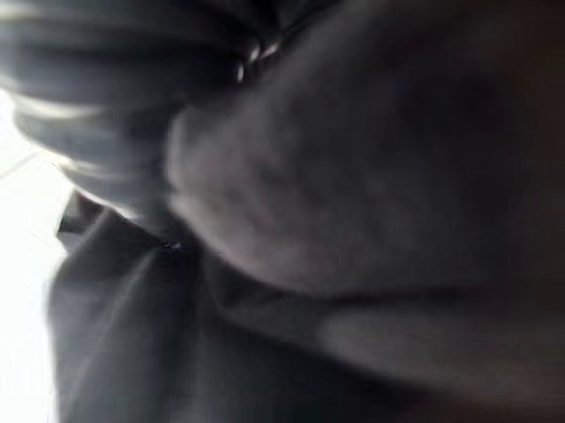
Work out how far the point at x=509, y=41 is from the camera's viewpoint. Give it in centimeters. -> 6.8 centimeters
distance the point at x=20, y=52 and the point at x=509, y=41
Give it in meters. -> 0.139 meters
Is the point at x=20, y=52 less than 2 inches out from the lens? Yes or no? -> no
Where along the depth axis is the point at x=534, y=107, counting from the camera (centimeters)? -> 6.7 centimeters
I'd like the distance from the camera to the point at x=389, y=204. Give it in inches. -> 2.9 inches
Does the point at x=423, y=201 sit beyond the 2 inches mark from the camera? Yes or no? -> yes
